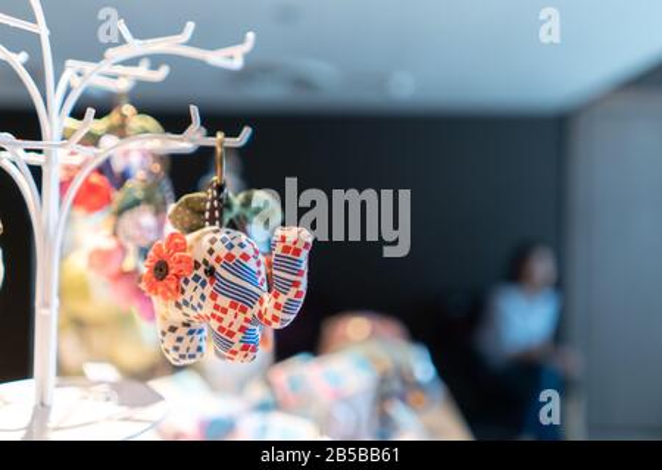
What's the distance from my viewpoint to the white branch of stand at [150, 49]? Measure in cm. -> 51.2
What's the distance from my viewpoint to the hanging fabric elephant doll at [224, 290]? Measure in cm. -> 48.2
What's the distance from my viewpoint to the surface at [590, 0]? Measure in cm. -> 57.4
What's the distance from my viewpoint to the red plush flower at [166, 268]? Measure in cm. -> 48.9
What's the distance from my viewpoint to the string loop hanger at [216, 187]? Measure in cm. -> 50.9
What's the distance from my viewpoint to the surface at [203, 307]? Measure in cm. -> 48.7
